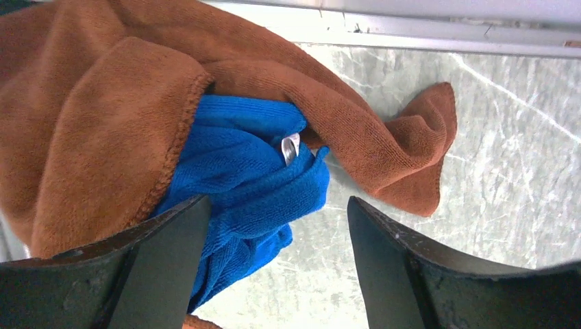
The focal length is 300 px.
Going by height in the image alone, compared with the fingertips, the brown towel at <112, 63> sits higher.
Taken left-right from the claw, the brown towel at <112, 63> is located 80 mm to the left.
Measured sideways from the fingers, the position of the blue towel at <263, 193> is 8 mm to the left.
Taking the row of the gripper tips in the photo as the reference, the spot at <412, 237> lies below it.
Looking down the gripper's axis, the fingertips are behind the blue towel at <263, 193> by 11 mm.
